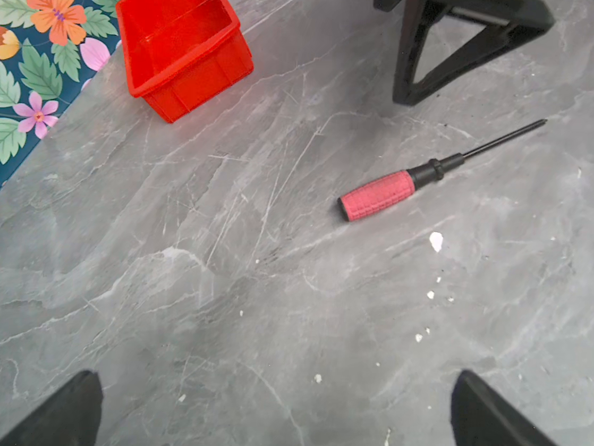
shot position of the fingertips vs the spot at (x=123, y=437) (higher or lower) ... higher
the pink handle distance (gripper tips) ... 19.3 centimetres
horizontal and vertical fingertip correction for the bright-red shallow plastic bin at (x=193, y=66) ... 9.6 centimetres to the left, then 2.3 centimetres up
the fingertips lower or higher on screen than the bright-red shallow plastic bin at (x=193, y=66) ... lower
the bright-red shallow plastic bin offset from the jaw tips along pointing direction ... 32.1 centimetres
